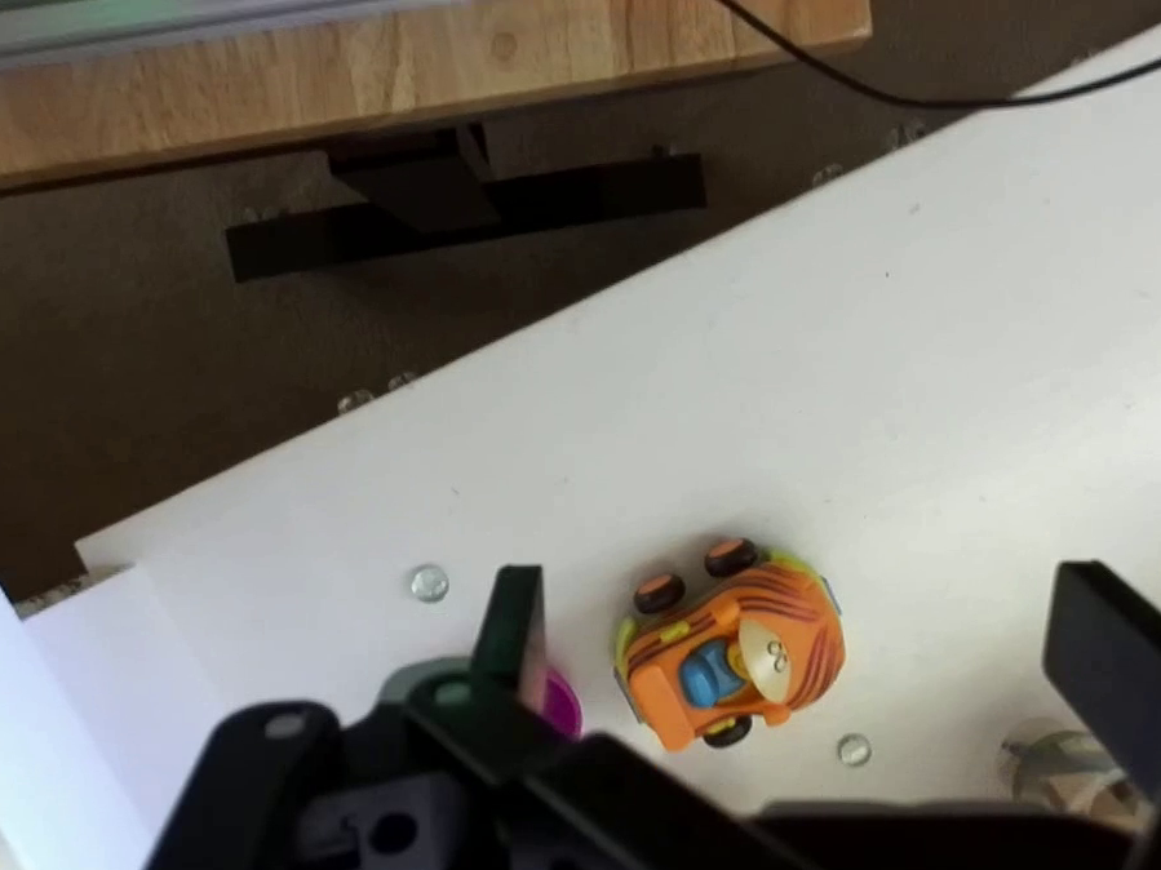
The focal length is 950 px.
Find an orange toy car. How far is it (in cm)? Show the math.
Location: (727, 660)
Endpoints: (628, 696), (831, 591)
Apparent size = √((831 − 628)² + (696 − 591)²) = 229 px
Actual size ≈ 11.2 cm
Distance = focal length × actual size ÷ apparent size = 950 × 11.2 ÷ 229 = 46.5 cm
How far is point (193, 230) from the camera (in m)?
1.26
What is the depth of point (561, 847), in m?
0.09
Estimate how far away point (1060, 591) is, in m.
0.16
